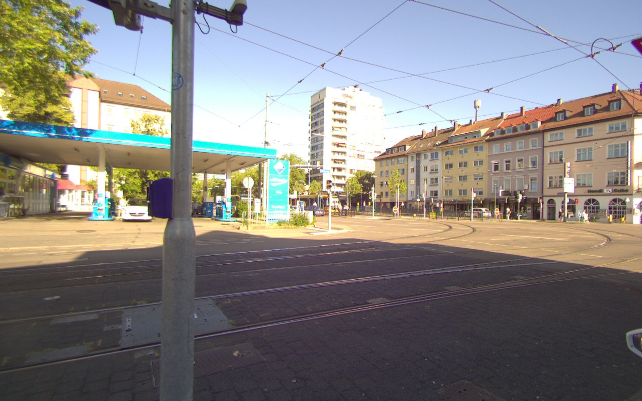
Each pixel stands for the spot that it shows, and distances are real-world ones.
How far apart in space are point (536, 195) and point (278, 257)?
59.3 metres

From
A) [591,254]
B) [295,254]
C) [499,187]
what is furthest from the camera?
[499,187]

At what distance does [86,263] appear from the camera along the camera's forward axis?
6.98 metres

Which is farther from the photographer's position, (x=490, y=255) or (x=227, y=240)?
(x=227, y=240)

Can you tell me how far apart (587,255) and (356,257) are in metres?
6.71

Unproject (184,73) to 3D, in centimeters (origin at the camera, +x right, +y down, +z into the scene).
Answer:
(-70, -63, 166)

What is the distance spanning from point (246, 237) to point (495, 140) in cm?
6107

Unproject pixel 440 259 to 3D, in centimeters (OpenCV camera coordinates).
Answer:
(294, 135, 825)

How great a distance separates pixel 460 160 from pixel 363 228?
5620cm

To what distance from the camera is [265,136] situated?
32.4 metres

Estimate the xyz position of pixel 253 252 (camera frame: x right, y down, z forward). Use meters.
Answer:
(-1.89, 1.27, 8.87)

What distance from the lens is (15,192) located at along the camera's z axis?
21261 mm

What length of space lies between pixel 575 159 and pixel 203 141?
55.1m

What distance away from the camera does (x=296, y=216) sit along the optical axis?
765 inches

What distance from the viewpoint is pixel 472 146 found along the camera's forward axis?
221 feet

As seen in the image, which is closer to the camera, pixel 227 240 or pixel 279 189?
pixel 227 240

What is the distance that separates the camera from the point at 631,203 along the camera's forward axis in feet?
147

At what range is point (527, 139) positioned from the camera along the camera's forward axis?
56860 millimetres

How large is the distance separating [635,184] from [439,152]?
33.6 m

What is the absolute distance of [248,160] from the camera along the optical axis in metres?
27.9

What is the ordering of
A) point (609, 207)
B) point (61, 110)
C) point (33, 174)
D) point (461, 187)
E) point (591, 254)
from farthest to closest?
point (461, 187), point (609, 207), point (61, 110), point (33, 174), point (591, 254)

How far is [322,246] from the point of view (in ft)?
33.2

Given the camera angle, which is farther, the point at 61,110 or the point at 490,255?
the point at 61,110
